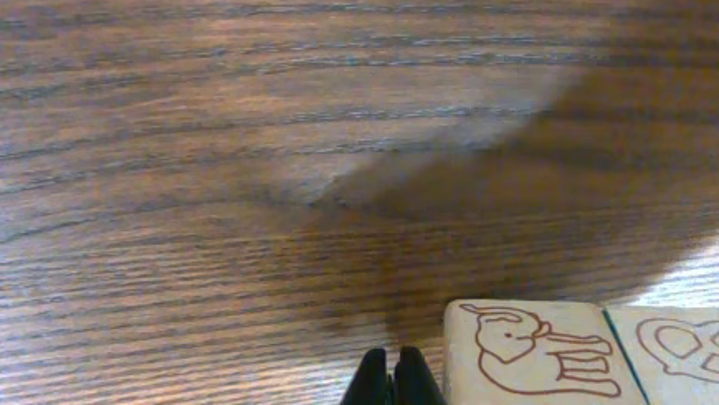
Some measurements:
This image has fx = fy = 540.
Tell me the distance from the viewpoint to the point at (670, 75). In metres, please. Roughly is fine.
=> 0.10 metres
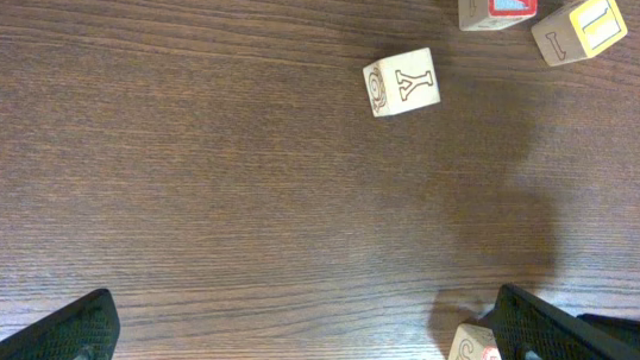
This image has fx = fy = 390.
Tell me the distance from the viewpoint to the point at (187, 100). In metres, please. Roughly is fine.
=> 0.22 metres
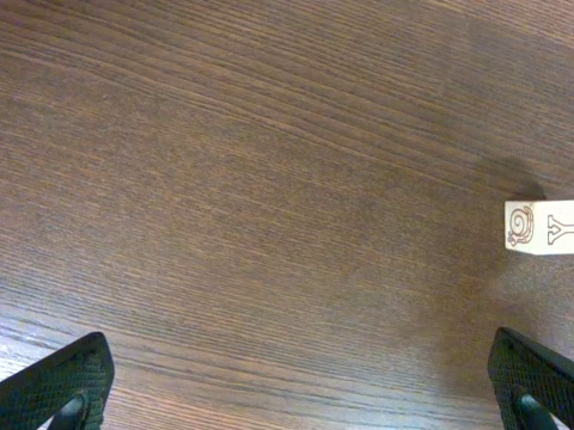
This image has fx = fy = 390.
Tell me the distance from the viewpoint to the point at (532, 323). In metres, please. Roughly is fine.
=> 0.24 metres
